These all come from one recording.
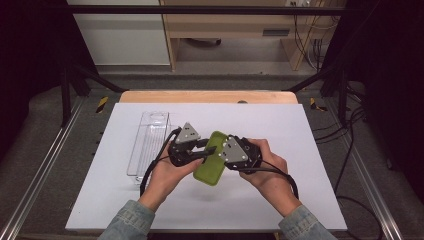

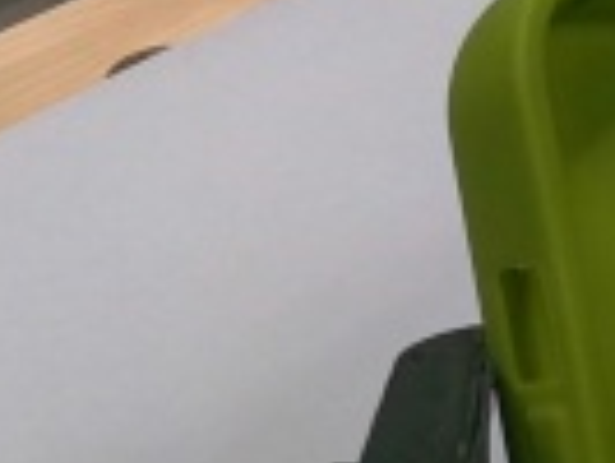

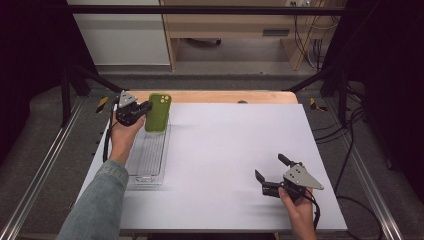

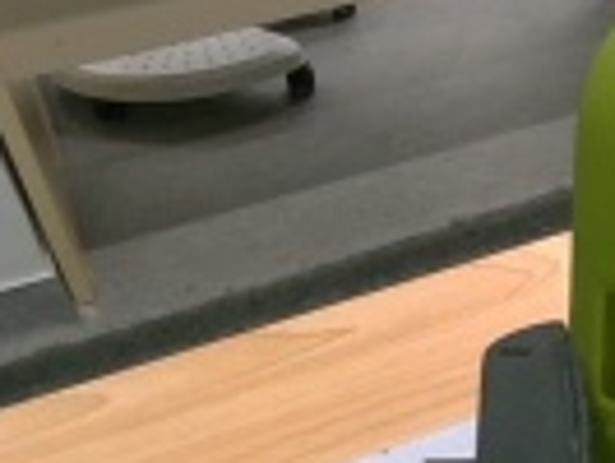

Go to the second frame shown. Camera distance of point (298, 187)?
The camera depth at point (298, 187) is 37.8cm.
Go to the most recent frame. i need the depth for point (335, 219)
The camera sees point (335, 219) at a depth of 153.6cm.
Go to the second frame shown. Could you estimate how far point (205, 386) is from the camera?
From the lens, point (205, 386) is about 31.4cm away.
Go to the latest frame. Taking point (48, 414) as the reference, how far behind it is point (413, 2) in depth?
Along the optical axis, point (413, 2) is offset behind point (48, 414) by 178.5cm.
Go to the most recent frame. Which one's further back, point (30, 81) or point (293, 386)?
Of point (30, 81) and point (293, 386), the one farther from the camera is point (30, 81).
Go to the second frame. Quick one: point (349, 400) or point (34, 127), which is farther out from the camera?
Ranking point (34, 127) and point (349, 400) by depth, the farther comes out as point (34, 127).
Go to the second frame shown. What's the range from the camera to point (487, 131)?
The z-distance from the camera to point (487, 131) is 9.2cm.
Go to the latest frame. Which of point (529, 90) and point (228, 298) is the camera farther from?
Depth comparison of point (529, 90) and point (228, 298): the farther is point (529, 90).
